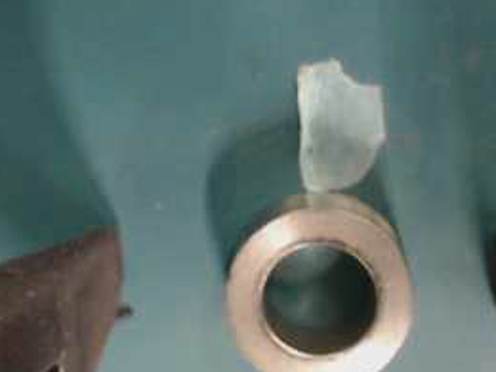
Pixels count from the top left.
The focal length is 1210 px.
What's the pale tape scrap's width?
About 1.0 centimetres
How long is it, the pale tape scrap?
About 1.5 centimetres
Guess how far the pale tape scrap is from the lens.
About 14.7 centimetres
